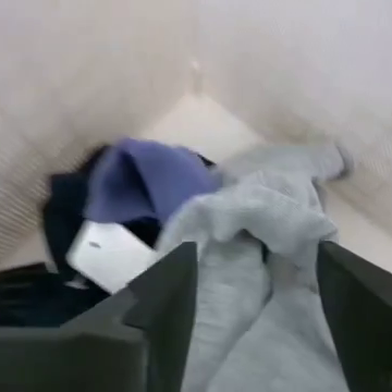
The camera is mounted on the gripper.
[request] Tell me the distance from the camera to the point at (x=352, y=168).
A: 0.35 metres B: 0.25 metres
[reply] B
[request] For this image, determine the depth of the point at (x=301, y=37).
A: 0.62 metres B: 0.35 metres C: 0.11 metres D: 0.20 metres
[reply] D
[request] Estimate the true distance between the point at (x=301, y=37) and the point at (x=55, y=280).
A: 0.39 metres B: 0.10 metres C: 0.20 metres D: 0.05 metres
[reply] C
[request] Can you tell how far the point at (x=189, y=299) is from the camera?
A: 0.19 metres B: 0.38 metres C: 0.04 metres D: 0.09 metres
[reply] D
[request] Of the point at (x=331, y=245) and the point at (x=55, y=280), which lies nearer to the camera?
A: the point at (x=55, y=280) B: the point at (x=331, y=245)
[reply] B
[request] How far into the scene is the point at (x=26, y=277), counting from the camera?
A: 0.20 metres B: 0.31 metres
[reply] A
[request] I need the actual distance from the point at (x=86, y=56) to the point at (x=352, y=168), not the on-screen one.
A: 0.19 metres B: 1.86 metres C: 0.40 metres D: 0.87 metres
[reply] A
